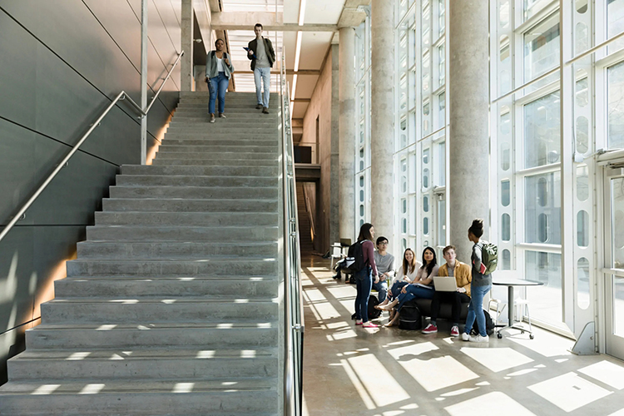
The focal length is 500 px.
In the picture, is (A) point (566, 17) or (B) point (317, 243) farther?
(B) point (317, 243)

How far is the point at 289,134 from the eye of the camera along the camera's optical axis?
7.34 m

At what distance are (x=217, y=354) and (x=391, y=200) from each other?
358 inches

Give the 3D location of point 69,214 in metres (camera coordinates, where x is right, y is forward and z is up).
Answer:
(-2.33, 4.83, -0.06)

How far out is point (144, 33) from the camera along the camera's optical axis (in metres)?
7.33

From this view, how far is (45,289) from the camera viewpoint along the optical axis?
4277mm

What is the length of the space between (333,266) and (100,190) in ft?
35.6

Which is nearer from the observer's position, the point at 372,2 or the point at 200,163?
the point at 200,163

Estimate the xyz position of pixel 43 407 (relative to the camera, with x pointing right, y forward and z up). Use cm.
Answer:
(-180, 337, -133)

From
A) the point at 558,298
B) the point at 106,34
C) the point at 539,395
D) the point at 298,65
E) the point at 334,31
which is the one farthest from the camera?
the point at 298,65

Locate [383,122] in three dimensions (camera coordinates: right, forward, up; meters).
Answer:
(1.74, 12.30, 2.09)

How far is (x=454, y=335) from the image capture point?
674cm

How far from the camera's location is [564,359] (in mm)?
5555

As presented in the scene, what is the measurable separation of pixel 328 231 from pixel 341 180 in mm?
3665

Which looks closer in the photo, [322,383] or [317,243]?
[322,383]

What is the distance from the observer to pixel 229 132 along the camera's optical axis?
8.66 meters

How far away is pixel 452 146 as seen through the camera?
764cm

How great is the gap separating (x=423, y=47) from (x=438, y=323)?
7.12 metres

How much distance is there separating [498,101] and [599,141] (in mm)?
2437

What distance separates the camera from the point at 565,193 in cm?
596

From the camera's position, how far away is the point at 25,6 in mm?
3879

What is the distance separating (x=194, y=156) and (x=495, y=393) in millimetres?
5147

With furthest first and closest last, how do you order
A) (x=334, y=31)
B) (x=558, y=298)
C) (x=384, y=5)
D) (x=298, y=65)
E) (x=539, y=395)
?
(x=298, y=65) → (x=334, y=31) → (x=384, y=5) → (x=558, y=298) → (x=539, y=395)
